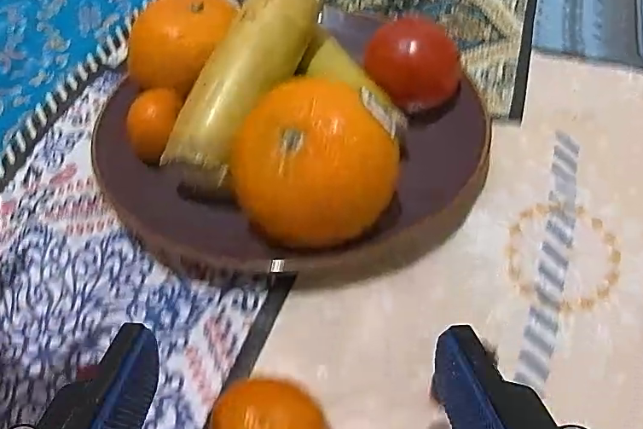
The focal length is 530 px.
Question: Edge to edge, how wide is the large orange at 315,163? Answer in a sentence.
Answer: The physical width of the large orange at 315,163 comes out to 57 mm.

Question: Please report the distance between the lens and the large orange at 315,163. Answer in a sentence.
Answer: The estimated depth of the large orange at 315,163 from the camera is 175 mm.

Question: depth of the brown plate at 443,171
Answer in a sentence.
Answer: The estimated depth of the brown plate at 443,171 from the camera is 223 mm.

